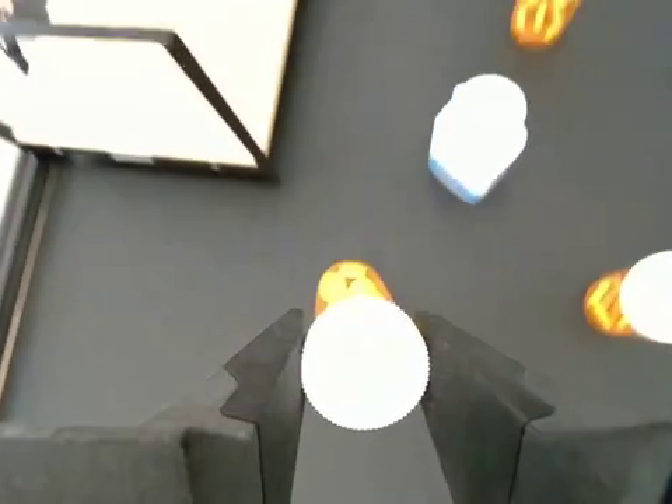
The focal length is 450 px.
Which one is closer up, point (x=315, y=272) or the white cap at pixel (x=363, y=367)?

the white cap at pixel (x=363, y=367)

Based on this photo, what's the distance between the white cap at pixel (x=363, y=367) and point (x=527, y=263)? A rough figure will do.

26 cm

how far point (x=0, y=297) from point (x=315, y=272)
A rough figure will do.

25 cm

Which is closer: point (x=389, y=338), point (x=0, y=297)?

point (x=389, y=338)

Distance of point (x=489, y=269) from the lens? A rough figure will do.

32 cm

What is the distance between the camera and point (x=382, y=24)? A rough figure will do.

36 cm

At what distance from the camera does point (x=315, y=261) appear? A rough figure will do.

33 cm

